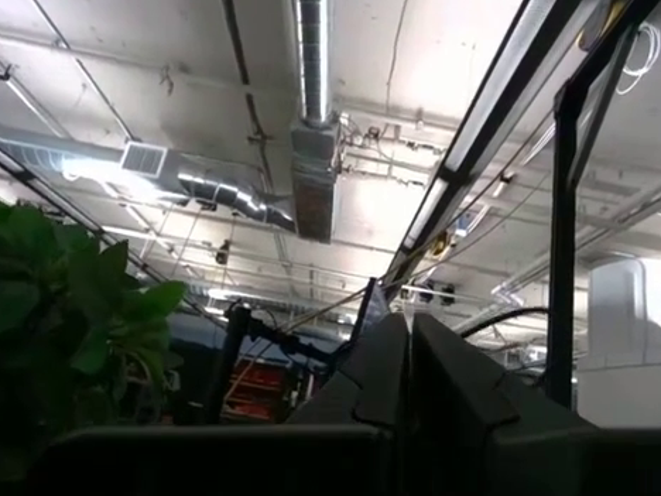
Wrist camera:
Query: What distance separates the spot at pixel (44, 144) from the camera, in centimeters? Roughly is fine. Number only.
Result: 375
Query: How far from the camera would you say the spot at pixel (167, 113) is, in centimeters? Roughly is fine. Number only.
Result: 333
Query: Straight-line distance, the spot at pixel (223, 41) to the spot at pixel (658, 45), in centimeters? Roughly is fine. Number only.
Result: 216
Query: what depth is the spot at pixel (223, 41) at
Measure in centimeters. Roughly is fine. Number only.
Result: 258
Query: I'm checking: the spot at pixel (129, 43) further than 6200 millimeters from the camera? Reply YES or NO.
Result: NO
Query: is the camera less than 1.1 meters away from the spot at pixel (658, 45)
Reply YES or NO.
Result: NO
